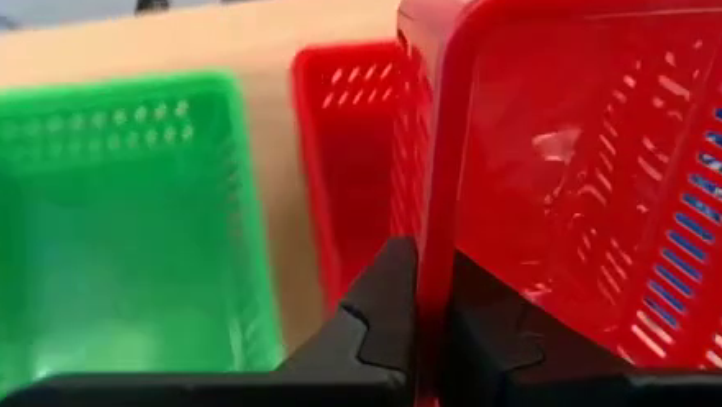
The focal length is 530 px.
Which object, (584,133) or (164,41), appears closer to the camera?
(584,133)

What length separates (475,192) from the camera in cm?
18.1

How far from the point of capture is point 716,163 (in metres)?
0.157

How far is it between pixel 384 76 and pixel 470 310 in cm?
16.3

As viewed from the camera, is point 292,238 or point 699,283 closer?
point 699,283

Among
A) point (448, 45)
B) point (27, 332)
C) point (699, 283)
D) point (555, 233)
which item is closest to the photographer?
point (448, 45)

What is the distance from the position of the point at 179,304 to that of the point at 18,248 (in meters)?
0.067

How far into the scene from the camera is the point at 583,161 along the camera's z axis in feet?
0.597

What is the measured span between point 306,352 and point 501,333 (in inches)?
0.96

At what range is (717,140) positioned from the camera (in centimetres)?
15.6

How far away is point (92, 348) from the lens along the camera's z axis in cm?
22.5

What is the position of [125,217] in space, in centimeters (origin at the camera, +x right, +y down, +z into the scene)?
(-10.0, 0.6, 22.8)

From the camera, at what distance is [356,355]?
0.061 meters

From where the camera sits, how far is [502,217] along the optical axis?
185mm

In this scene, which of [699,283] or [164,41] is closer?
[699,283]

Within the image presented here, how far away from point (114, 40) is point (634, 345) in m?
0.248

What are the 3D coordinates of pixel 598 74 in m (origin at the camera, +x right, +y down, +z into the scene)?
(0.078, -0.042, 0.170)

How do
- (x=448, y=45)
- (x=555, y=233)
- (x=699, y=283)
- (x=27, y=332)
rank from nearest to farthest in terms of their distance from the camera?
1. (x=448, y=45)
2. (x=699, y=283)
3. (x=555, y=233)
4. (x=27, y=332)

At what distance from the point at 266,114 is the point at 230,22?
0.047 m

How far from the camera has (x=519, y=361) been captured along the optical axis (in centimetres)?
6.1

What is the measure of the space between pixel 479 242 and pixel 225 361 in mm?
123

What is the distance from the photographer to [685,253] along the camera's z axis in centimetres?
16.8

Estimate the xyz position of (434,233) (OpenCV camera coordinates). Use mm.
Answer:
(10, 4, 75)
